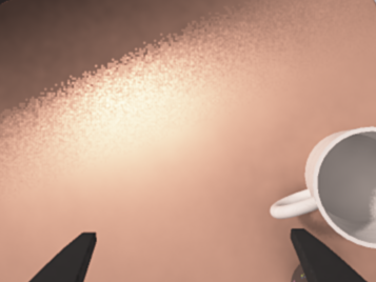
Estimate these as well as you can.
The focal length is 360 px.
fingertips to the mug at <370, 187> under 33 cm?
yes

